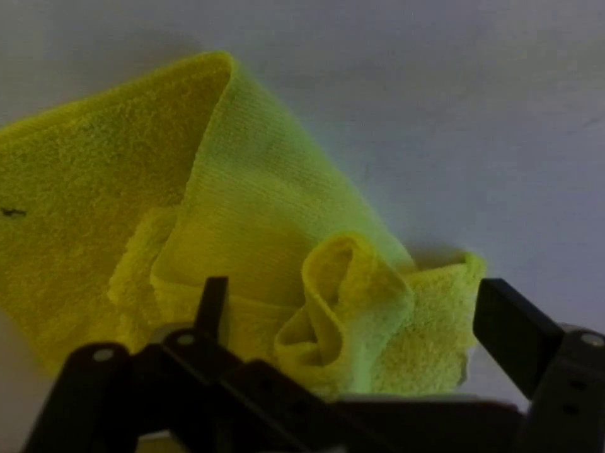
Please give distance of the towel seen at (x=266, y=189) from point (x=524, y=48).
[A] 8 centimetres
[B] 11 centimetres

[B]

Please give distance of point (x=578, y=296) from point (x=154, y=81).
[A] 23 centimetres
[B] 36 centimetres

[A]

Please give distance of point (x=21, y=207) from point (x=472, y=223).
[A] 21 centimetres
[B] 66 centimetres
[C] 30 centimetres
[D] 45 centimetres

[A]

Please give distance of point (x=591, y=145) from point (x=363, y=296).
[A] 12 centimetres
[B] 6 centimetres
[C] 3 centimetres

[A]

Please determine whether the towel seen at (x=266, y=189) is closer to the camera than point (x=472, y=223).
[A] Yes
[B] No

[A]

Depth ordering question: point (x=578, y=296) in front of point (x=591, y=145) relative to the camera?
[A] No
[B] Yes

[A]

Compute the depth of point (x=154, y=81) in camera coordinates.
[A] 37 centimetres
[B] 18 centimetres

[B]

Tell me the distance from the camera to point (x=524, y=48).
[A] 33 centimetres
[B] 109 centimetres
[C] 18 centimetres
[D] 60 centimetres

[C]

